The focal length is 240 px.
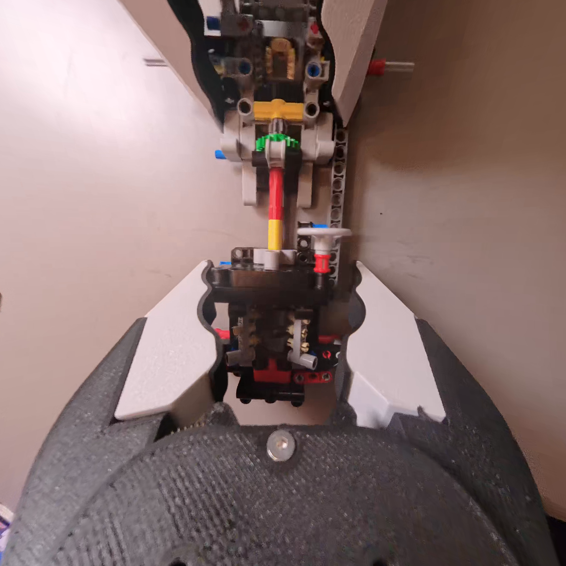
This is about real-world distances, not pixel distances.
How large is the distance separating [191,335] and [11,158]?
0.195 m

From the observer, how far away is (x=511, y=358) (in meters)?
0.158

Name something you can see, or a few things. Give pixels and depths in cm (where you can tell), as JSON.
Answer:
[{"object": "long grey holed beam", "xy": [338, 196], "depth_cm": 14.2}, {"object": "small grey pin", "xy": [155, 62]}, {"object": "red bush", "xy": [377, 67], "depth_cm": 12.0}, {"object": "yellow cross connector", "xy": [278, 110], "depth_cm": 11.8}, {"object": "slim red-and-yellow axle", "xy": [275, 208], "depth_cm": 13.1}, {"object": "white spoked steering wheel", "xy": [324, 232], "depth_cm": 11.3}]

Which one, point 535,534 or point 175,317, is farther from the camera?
point 175,317

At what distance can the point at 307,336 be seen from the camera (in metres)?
0.138

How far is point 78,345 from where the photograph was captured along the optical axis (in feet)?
0.598

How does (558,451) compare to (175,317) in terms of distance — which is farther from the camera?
(558,451)

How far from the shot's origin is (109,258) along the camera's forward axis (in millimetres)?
167

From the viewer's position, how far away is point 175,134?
0.482 feet

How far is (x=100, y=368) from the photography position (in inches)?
2.75

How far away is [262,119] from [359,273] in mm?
92

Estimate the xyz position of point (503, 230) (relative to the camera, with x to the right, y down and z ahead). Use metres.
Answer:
(0.133, -0.032, 0.143)

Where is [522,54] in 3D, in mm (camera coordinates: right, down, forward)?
(126, -120, 125)

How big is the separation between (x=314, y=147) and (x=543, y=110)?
0.415 feet

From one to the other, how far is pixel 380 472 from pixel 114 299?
0.191 m

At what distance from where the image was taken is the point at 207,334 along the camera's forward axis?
0.082 metres

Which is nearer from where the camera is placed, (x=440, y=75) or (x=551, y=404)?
(x=440, y=75)

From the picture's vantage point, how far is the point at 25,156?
0.156m
